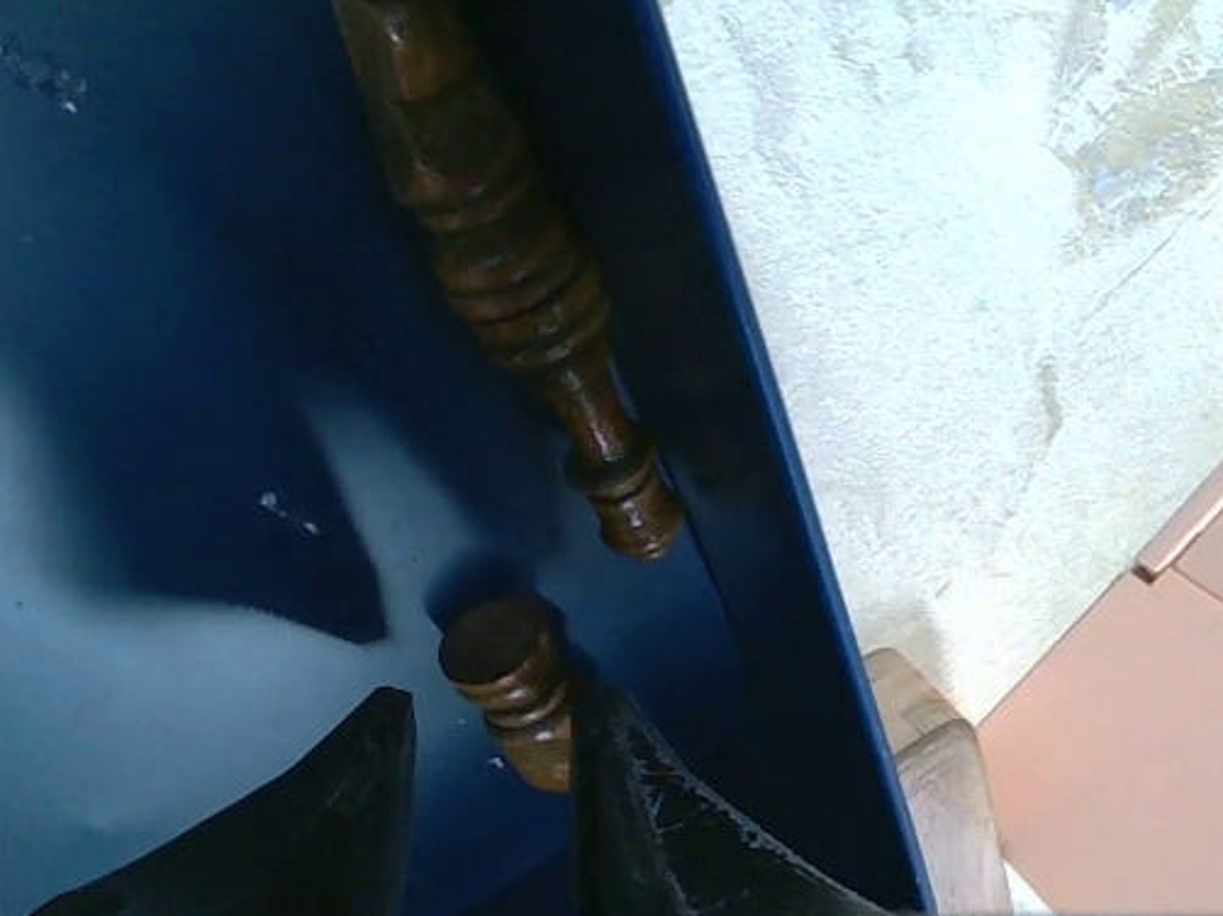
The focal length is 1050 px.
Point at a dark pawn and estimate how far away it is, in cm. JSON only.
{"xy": [515, 658], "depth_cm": 15.0}
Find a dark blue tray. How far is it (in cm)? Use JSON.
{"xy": [1, 235], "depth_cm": 11.1}
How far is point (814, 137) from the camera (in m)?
0.143
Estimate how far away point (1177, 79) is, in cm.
16.0
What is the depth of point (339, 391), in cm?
13.4
